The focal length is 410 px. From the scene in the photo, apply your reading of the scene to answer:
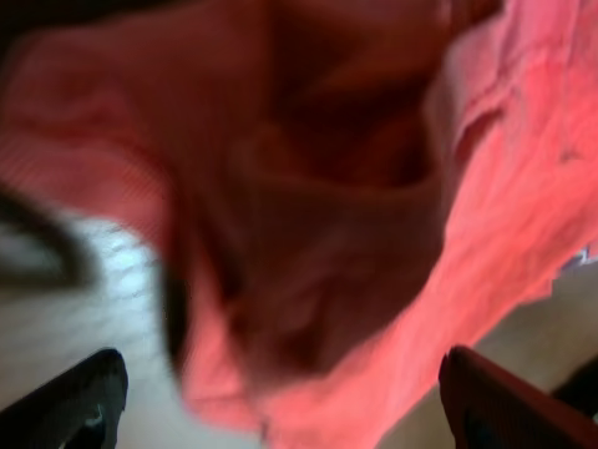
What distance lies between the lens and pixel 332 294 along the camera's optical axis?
10.4 cm

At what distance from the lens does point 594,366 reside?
36.5 centimetres

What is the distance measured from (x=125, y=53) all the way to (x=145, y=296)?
6.4cm

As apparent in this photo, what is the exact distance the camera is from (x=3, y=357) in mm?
101

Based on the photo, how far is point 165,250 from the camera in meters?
0.108

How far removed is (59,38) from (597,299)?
0.355 m

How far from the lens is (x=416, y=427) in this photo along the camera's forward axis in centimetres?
24.2

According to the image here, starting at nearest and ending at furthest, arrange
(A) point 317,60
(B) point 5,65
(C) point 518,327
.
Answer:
(B) point 5,65, (A) point 317,60, (C) point 518,327

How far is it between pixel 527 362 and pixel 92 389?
29.3cm

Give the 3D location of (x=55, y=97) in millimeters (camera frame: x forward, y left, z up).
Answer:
(82, 51, 26)

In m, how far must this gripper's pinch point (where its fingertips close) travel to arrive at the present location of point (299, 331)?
0.013

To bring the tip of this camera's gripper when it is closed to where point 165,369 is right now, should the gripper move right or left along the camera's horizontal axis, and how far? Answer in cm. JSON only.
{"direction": "left", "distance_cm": 3.9}

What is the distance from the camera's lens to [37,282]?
9.7cm

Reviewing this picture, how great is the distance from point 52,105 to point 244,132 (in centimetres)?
4.2

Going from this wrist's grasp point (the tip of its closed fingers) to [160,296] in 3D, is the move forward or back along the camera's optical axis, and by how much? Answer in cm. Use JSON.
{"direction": "forward", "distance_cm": 2.1}

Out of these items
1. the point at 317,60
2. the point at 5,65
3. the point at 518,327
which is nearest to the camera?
the point at 5,65

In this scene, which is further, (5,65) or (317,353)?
(317,353)

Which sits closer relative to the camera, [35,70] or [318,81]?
[35,70]

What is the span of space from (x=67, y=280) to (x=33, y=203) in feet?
0.072

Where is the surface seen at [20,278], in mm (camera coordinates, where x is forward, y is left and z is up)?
(95, 67, -13)

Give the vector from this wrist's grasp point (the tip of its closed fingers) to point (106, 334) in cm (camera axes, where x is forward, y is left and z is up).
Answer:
(1.8, 5.0, 0.2)

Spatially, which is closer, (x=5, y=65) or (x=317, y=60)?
(x=5, y=65)

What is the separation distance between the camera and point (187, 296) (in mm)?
121

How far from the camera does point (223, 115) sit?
98 mm

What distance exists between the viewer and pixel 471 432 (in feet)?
0.275

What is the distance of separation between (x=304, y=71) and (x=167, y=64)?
33 millimetres

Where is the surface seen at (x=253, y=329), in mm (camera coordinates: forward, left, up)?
(106, 12, -28)
